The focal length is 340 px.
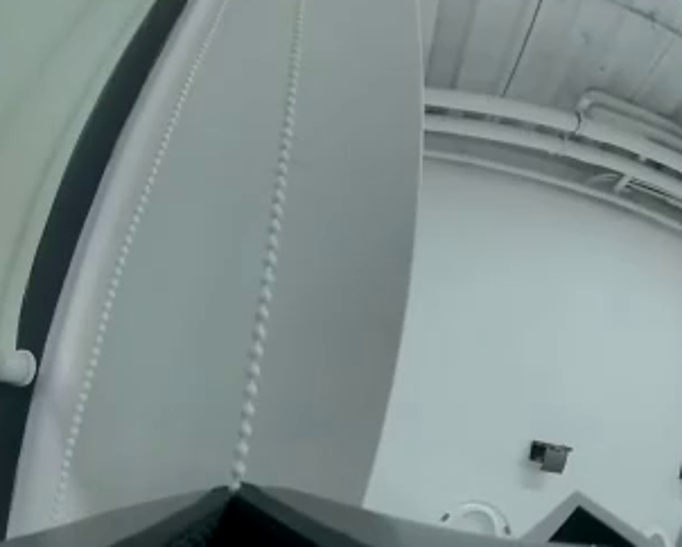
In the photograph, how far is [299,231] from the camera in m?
0.20

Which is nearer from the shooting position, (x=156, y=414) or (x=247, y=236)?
(x=156, y=414)

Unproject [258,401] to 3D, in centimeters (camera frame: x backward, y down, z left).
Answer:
(-16.9, 6.8, 4.1)

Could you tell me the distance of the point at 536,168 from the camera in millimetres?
2144

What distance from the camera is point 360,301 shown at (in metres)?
0.19

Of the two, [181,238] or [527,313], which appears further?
[527,313]

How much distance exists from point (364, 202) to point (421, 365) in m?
1.56

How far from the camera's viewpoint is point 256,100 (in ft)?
0.80

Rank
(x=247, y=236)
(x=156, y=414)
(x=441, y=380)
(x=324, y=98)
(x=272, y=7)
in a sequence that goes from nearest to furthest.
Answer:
(x=156, y=414), (x=247, y=236), (x=324, y=98), (x=272, y=7), (x=441, y=380)

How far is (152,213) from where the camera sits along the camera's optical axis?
8.33 inches

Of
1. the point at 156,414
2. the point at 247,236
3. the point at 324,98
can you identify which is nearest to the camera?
the point at 156,414

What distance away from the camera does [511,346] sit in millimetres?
1762

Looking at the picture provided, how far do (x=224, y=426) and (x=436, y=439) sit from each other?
1583mm

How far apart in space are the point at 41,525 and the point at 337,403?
0.740 feet

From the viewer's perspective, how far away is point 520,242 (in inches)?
79.43

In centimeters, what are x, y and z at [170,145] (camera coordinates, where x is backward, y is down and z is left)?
(-23.2, -10.1, 12.2)

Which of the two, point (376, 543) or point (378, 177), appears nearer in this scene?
point (376, 543)

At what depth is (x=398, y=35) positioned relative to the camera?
261 mm

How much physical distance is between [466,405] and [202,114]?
1.70m

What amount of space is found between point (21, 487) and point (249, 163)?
286 millimetres

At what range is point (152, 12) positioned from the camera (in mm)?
252

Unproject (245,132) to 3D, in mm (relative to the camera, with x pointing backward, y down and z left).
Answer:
(-232, -102, 63)

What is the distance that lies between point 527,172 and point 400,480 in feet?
6.23
